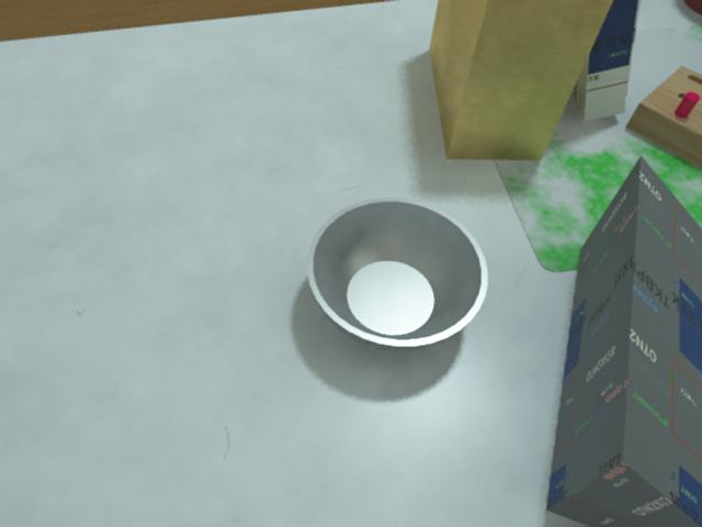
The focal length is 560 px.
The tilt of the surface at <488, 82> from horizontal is 90 degrees.
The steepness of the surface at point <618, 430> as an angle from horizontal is 90 degrees.
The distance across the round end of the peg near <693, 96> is 0.01 m.
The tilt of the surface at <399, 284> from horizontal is 0 degrees.
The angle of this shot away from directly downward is 35 degrees.
